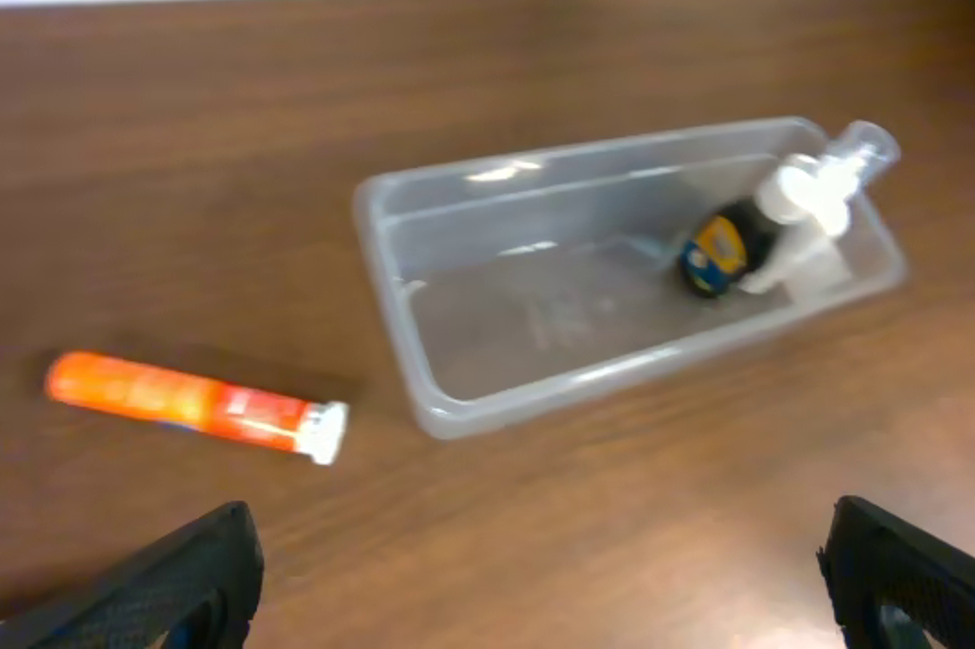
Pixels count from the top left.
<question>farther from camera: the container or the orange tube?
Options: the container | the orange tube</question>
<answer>the container</answer>
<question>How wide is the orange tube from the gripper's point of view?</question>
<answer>1.1 inches</answer>
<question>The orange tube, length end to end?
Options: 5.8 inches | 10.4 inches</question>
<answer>5.8 inches</answer>
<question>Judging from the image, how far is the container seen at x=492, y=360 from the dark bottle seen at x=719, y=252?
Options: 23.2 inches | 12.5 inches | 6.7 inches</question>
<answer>6.7 inches</answer>
